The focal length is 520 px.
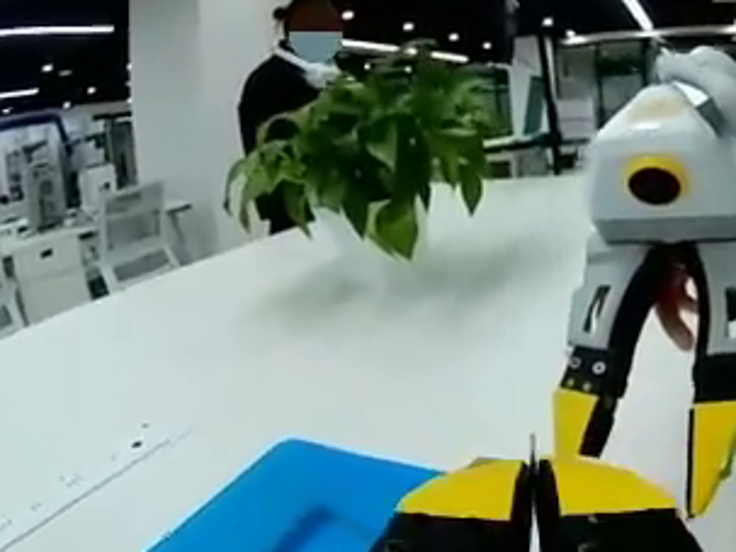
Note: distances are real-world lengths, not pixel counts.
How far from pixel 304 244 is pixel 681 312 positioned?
3.166 feet

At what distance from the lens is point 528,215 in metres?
1.114

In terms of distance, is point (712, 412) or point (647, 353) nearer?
point (712, 412)

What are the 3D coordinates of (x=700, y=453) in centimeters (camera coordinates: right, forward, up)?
(11.9, 15.6, -7.2)

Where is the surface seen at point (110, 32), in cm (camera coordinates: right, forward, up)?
(-280.4, 432.8, 224.1)

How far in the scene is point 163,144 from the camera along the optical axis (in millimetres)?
3342

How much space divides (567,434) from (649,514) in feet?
0.440

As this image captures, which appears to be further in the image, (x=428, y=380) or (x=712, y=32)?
(x=712, y=32)

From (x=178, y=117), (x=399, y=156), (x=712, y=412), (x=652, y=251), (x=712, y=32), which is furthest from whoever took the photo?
(x=712, y=32)

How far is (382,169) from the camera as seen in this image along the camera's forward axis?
641mm

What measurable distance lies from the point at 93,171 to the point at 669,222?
3.692m

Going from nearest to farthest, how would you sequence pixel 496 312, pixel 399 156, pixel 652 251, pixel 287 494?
1. pixel 652 251
2. pixel 287 494
3. pixel 496 312
4. pixel 399 156

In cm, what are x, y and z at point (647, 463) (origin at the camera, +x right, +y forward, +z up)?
(16.8, 27.7, -12.5)

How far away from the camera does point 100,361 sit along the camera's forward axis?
614 millimetres

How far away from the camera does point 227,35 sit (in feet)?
10.123

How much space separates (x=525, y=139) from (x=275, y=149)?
154.1 cm

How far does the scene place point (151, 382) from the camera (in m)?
0.535

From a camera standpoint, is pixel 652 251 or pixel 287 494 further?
pixel 287 494

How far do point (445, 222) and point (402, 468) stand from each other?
95.7cm

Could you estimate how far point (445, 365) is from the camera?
1.566ft

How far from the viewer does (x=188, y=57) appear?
3.020 m

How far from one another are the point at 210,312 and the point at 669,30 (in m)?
5.943

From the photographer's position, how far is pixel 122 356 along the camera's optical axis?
0.620 m
